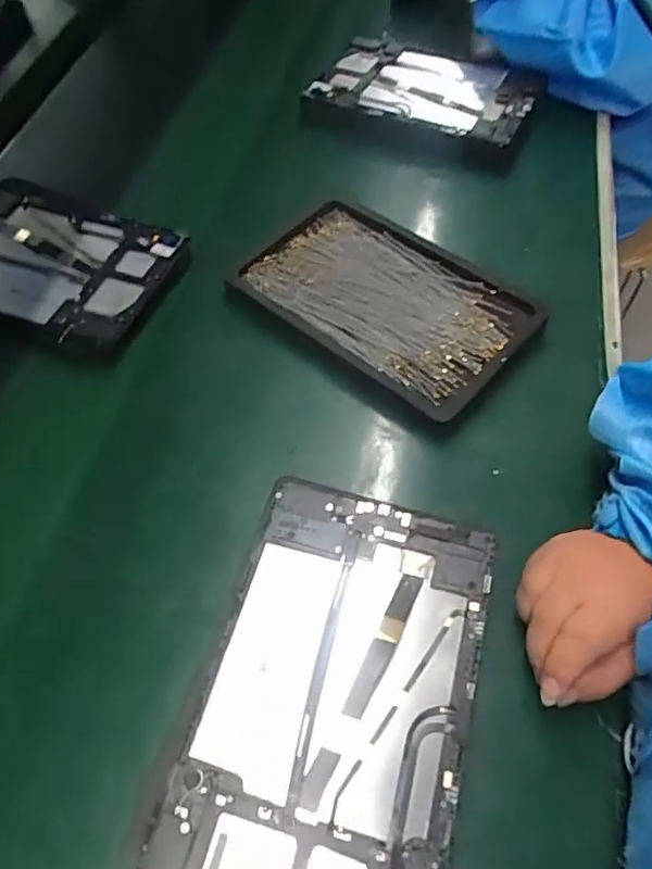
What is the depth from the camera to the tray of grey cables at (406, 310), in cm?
53.3
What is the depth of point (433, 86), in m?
0.689
